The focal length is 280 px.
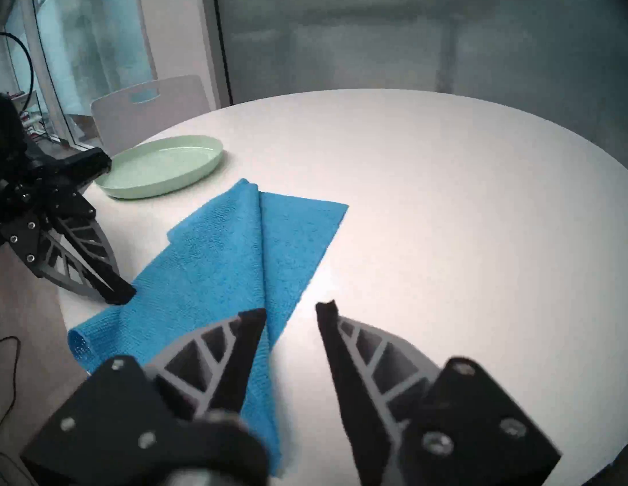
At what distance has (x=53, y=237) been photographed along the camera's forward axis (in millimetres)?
177

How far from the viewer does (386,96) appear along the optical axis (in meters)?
0.679

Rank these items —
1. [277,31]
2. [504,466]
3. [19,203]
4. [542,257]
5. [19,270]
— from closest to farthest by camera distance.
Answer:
[504,466] < [19,203] < [542,257] < [277,31] < [19,270]

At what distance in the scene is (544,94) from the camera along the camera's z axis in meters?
0.636

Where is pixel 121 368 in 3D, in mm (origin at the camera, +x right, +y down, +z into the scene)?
(-49, 33, 64)

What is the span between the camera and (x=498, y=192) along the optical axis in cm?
30.6

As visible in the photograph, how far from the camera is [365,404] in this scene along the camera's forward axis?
69 mm

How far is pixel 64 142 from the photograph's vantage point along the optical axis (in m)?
3.060

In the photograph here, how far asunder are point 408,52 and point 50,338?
1.738 metres

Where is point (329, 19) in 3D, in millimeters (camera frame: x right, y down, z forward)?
(62, -742, 839)

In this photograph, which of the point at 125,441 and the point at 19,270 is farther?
the point at 19,270

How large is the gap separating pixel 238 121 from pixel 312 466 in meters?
0.585

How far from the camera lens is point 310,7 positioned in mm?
841

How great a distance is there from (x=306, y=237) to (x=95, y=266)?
6.66 inches

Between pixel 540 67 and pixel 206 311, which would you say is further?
pixel 540 67

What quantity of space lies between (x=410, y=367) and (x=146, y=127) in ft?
3.739

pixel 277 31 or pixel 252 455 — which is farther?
pixel 277 31

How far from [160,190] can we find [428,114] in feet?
1.704

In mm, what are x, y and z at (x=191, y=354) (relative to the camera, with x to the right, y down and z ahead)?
(-36, 34, 78)

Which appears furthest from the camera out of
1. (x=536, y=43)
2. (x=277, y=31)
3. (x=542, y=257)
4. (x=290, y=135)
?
(x=277, y=31)

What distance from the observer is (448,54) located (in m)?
0.728

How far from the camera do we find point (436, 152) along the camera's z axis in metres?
0.393

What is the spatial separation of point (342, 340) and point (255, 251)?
5.65 inches
